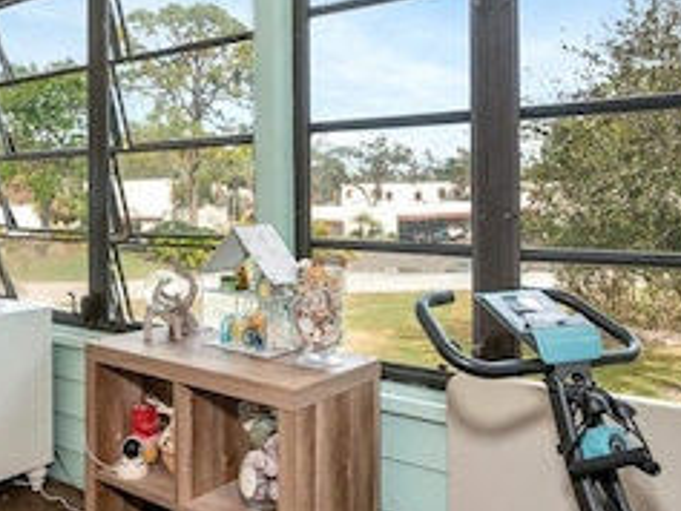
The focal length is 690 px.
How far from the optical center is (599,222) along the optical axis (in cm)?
195

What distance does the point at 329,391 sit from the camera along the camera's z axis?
178cm

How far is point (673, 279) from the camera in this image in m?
1.90

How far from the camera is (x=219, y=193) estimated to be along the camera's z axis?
107 inches

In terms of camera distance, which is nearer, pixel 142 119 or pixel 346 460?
pixel 346 460

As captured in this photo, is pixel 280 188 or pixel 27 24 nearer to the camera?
pixel 280 188

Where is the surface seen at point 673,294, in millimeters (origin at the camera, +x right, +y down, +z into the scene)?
(843, 90, 1922)

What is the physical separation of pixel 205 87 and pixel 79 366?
135 centimetres

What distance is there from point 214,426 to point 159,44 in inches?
63.9

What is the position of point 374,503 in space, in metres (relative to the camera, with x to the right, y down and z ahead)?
(0.08, 0.69, 2.02)

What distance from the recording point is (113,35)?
2.92 m

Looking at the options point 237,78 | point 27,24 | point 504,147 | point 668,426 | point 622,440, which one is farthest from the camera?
point 27,24

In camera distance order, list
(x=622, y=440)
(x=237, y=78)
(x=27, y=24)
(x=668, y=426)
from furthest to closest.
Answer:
(x=27, y=24)
(x=237, y=78)
(x=668, y=426)
(x=622, y=440)

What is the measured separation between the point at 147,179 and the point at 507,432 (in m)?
1.80

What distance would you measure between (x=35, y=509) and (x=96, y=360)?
1.10m

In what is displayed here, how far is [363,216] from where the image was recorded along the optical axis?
7.61 feet

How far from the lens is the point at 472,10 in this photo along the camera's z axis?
6.69ft

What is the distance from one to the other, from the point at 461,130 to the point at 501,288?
48cm

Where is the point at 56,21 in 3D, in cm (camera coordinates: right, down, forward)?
(-140, -114, 316)

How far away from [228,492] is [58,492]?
52.0 inches

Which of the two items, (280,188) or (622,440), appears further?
(280,188)

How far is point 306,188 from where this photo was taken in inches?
94.3

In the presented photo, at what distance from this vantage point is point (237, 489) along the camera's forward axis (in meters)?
2.09
